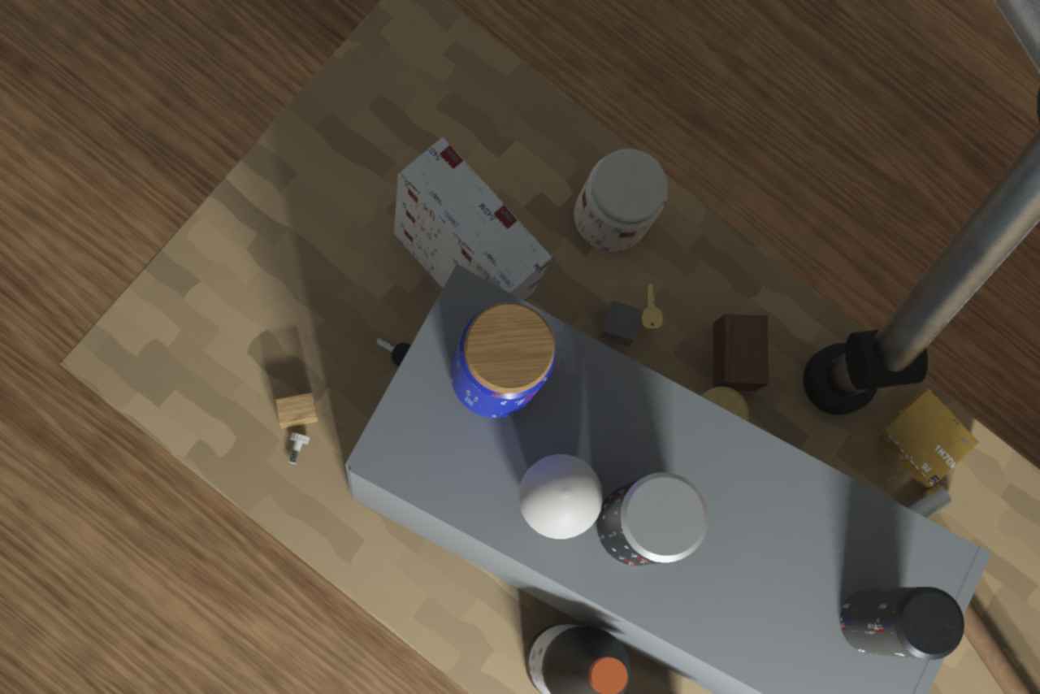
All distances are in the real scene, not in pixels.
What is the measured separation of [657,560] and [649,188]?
0.50 meters

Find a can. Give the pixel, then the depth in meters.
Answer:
[903,622], 1.055 meters

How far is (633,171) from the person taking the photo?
1454mm

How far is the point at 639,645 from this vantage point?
138.1 cm

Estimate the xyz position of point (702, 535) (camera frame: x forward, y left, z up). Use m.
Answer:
(1.065, -0.135, -0.139)

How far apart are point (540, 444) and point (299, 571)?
97.1 centimetres

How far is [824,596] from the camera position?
46.78 inches

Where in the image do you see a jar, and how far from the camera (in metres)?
[621,200], 1.447 metres

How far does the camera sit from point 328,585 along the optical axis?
2.07 metres

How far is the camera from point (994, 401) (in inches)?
87.26

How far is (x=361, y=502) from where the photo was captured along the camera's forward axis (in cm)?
147.6

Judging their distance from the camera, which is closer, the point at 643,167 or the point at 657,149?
the point at 643,167

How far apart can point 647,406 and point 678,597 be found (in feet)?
0.52

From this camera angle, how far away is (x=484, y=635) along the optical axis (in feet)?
4.85

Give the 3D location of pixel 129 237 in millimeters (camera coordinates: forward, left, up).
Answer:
(2123, 574, 161)

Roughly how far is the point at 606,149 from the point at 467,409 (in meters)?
0.50

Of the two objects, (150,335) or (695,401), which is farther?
(150,335)

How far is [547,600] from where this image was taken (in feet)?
4.71

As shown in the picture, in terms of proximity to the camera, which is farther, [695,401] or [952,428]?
[952,428]
